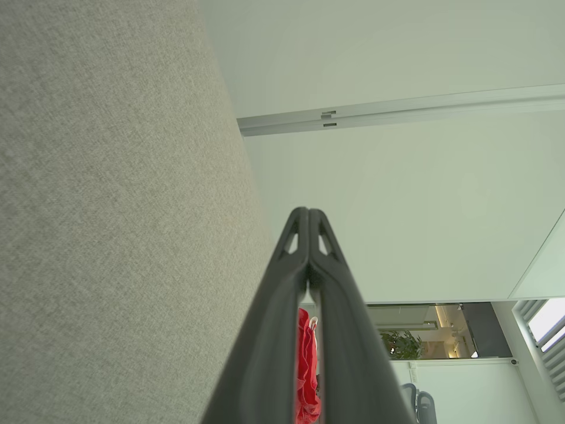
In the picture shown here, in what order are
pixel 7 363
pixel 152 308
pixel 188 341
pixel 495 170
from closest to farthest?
1. pixel 7 363
2. pixel 152 308
3. pixel 188 341
4. pixel 495 170

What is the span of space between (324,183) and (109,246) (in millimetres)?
747

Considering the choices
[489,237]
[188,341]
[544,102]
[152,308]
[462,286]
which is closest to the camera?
[152,308]

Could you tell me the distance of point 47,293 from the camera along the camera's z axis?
121 mm

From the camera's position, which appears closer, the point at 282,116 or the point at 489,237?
the point at 282,116

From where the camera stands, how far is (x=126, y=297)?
160 millimetres

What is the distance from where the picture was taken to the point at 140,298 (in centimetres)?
16.8

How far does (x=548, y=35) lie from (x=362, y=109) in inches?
15.83

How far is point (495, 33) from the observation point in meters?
0.526

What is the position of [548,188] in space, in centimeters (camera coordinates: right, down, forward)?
(76.4, -6.8, 75.5)

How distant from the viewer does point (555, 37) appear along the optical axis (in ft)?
1.712

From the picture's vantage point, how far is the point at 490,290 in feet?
3.596

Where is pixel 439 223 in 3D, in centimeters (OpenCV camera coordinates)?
(51.6, 3.7, 90.3)

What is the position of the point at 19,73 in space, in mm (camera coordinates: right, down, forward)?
(-101, -53, 107)

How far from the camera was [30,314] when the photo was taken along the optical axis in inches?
4.53

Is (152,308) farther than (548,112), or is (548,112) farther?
(548,112)

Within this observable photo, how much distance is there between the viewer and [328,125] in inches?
28.49

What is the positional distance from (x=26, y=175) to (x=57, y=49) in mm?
57

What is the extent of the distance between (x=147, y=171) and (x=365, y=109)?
61.9 cm

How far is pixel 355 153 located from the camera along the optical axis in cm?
77.1

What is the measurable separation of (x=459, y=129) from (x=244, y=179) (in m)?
0.629

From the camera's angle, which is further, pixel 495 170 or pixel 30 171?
pixel 495 170

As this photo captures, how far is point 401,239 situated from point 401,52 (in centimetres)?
61.5
